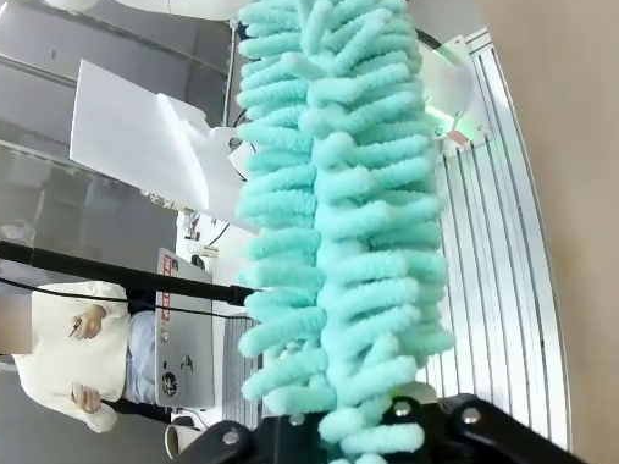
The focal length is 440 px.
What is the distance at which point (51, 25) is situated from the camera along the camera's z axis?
2502 mm

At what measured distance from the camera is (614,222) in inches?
15.57

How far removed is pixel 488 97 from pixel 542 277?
33.5cm

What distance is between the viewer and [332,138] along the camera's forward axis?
0.133 metres

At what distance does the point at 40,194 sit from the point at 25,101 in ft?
2.093

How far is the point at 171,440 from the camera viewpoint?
93.1 cm

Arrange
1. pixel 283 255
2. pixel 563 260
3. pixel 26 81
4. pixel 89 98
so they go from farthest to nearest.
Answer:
1. pixel 26 81
2. pixel 89 98
3. pixel 563 260
4. pixel 283 255

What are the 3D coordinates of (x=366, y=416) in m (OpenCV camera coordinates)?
(0.015, 0.051, 0.114)

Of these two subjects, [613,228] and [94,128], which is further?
[94,128]

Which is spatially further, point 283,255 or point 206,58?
point 206,58

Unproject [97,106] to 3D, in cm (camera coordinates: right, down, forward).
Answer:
(-38.2, -22.1, 70.4)

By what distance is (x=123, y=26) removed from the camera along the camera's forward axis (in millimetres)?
2852

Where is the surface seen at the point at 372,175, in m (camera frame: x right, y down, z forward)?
(0.019, -0.017, 0.132)

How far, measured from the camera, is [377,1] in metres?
0.147

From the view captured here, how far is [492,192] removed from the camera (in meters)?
0.677

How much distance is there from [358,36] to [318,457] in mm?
134

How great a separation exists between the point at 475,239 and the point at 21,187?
106.39 inches

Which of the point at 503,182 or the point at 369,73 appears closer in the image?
the point at 369,73

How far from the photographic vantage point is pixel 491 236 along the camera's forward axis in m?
0.665

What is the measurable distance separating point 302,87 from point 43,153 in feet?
9.589

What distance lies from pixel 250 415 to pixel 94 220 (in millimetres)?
2250

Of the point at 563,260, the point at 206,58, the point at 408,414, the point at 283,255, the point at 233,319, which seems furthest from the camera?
the point at 206,58

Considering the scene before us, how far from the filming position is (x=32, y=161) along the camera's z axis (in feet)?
7.917
